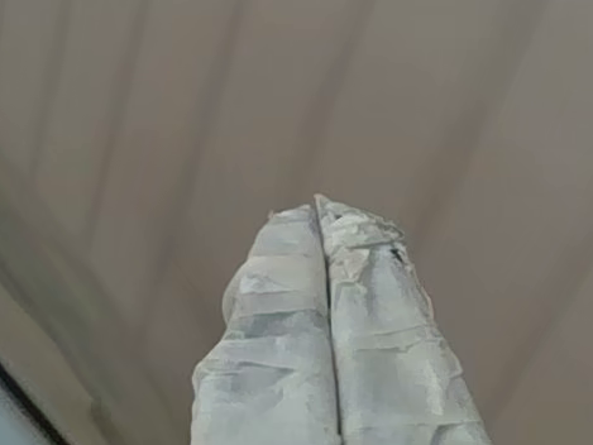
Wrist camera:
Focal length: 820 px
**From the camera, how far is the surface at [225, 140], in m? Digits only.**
0.462

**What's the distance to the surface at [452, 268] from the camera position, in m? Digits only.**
0.379

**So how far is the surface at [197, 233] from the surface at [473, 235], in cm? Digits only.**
18.4

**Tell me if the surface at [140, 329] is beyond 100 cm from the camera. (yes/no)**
No.

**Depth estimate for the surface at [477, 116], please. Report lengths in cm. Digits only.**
36.1

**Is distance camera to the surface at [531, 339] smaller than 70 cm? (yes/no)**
Yes.

